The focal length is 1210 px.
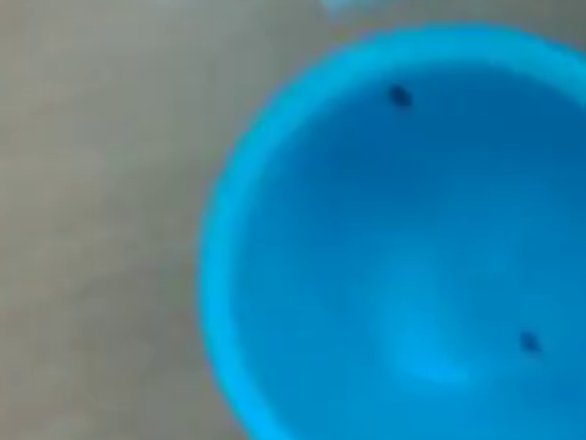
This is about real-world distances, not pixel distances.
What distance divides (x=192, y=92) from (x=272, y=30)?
0.025 m

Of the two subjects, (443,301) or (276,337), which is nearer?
(276,337)

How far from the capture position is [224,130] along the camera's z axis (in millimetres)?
304

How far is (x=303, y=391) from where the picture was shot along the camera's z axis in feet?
0.830

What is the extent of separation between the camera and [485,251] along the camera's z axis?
294 mm

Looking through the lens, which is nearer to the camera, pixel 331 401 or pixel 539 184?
pixel 331 401

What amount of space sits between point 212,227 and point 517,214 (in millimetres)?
91

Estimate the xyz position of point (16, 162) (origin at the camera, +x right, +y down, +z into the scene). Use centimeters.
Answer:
(-6.8, -1.4, 31.4)

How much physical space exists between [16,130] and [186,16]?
0.052m

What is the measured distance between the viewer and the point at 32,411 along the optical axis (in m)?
0.328

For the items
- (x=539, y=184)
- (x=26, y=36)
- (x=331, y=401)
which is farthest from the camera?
(x=26, y=36)

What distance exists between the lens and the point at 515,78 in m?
0.226

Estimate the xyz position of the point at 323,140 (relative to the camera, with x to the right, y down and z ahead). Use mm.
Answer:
(7, -18, 281)

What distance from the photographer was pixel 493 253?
0.293 metres

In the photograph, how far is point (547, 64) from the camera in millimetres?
218

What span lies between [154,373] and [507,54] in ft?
0.471

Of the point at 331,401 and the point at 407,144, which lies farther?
the point at 407,144

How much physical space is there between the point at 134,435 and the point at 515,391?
0.104m

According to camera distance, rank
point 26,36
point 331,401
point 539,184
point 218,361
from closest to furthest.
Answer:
point 218,361
point 331,401
point 539,184
point 26,36

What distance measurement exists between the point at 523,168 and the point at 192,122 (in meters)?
0.082

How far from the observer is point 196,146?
30.6 cm

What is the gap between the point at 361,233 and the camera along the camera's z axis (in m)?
0.295

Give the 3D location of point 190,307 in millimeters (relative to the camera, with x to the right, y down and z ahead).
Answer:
(-26, 22, 315)
